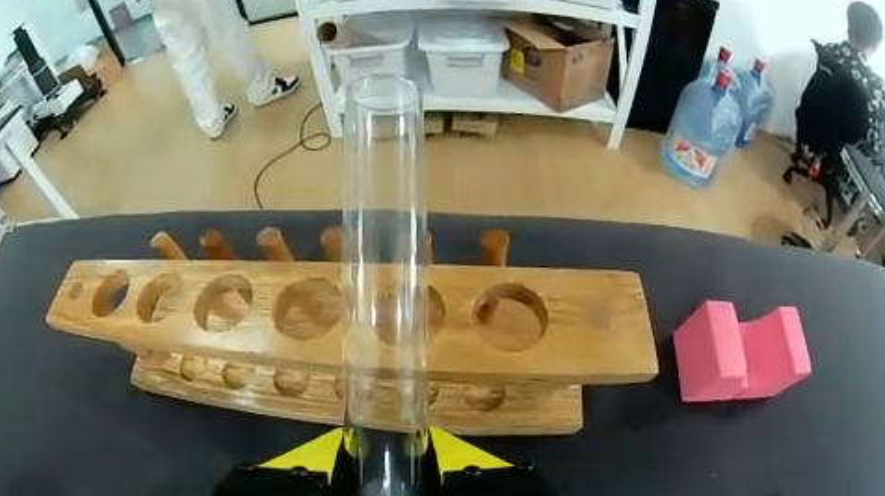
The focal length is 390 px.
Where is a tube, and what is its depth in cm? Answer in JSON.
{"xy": [382, 270], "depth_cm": 10.1}
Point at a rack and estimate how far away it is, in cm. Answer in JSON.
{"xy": [313, 13], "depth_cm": 104.5}
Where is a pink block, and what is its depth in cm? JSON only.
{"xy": [709, 340], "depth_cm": 14.4}
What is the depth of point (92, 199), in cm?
165.1
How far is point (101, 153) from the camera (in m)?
1.908
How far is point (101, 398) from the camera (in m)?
0.195
